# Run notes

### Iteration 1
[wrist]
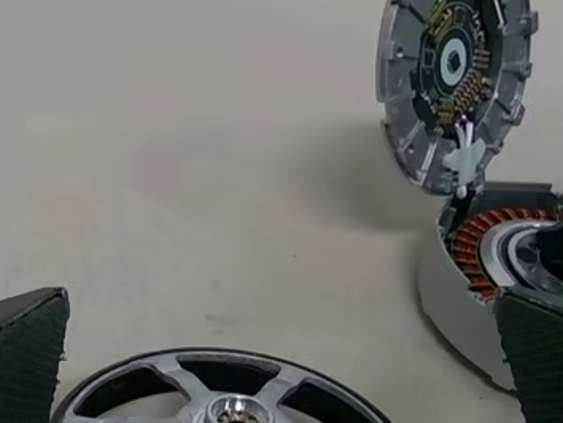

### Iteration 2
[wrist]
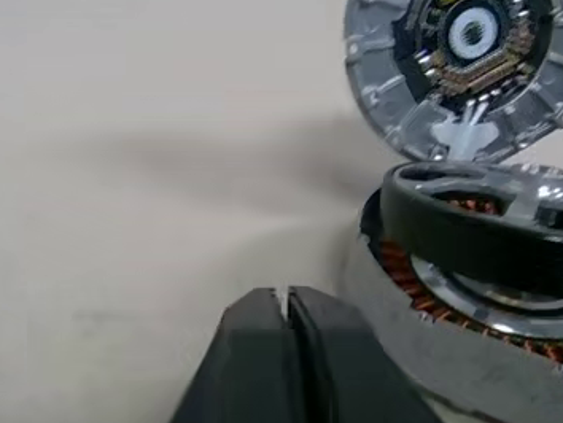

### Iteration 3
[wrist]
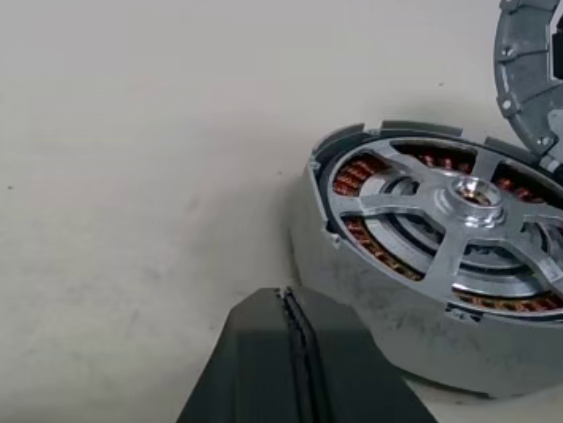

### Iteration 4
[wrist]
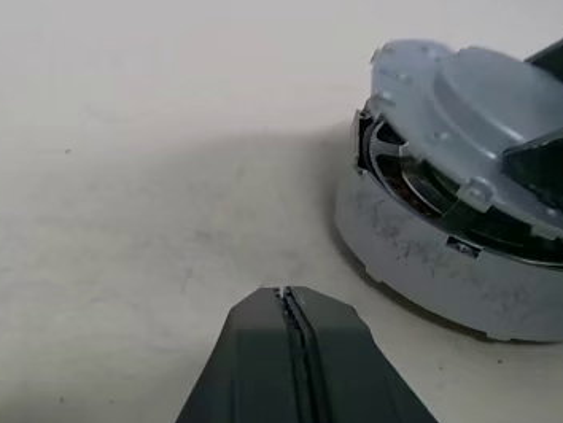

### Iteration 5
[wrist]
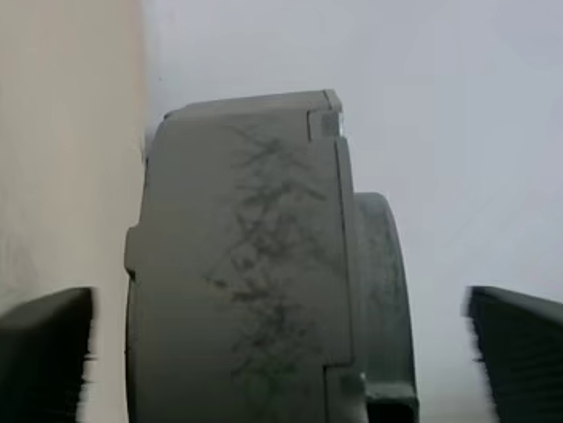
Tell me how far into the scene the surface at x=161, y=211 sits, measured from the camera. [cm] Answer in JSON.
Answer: {"value_cm": 9.1}
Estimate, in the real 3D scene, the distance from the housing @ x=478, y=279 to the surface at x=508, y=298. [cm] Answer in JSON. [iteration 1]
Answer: {"value_cm": 10.7}
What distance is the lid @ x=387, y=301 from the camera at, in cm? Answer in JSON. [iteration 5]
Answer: {"value_cm": 8.8}
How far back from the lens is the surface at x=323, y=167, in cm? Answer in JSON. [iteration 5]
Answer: {"value_cm": 9.2}
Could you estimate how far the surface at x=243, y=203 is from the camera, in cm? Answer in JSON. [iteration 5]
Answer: {"value_cm": 9.0}
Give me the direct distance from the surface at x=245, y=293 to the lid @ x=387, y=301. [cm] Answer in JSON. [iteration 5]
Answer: {"value_cm": 2.1}
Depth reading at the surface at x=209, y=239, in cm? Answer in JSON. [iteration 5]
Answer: {"value_cm": 8.7}
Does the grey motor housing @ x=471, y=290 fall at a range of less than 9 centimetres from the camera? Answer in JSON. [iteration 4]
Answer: {"value": false}
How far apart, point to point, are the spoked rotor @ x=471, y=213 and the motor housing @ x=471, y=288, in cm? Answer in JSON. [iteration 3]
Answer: {"value_cm": 2.7}
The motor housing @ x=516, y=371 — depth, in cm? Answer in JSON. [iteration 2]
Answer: {"value_cm": 16.2}
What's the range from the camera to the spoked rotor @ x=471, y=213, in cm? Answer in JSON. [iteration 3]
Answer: {"value_cm": 17.5}
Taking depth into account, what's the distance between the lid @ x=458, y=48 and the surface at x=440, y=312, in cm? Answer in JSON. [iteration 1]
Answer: {"value_cm": 9.4}
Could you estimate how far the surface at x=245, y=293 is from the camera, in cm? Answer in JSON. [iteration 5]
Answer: {"value_cm": 8.2}
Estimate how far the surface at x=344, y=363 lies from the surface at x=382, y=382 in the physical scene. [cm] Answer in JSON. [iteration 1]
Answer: {"value_cm": 1.3}
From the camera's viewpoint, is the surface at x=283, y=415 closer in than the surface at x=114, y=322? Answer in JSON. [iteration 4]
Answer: {"value": true}
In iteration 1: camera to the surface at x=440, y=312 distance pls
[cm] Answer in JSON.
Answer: {"value_cm": 20.4}
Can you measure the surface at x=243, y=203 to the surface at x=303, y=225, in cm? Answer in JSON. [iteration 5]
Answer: {"value_cm": 0.9}
